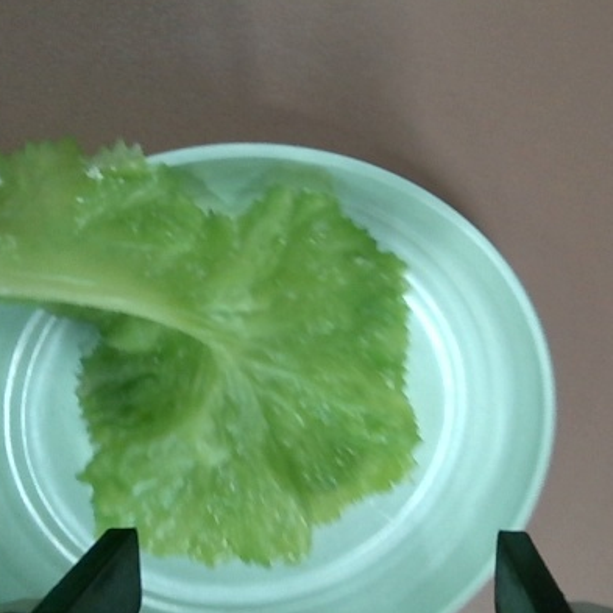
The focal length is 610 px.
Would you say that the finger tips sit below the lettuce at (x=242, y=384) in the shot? Yes
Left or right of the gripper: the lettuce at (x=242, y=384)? Left
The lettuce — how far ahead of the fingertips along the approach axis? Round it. 1 inch
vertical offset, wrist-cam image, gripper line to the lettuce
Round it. Up by 2 inches
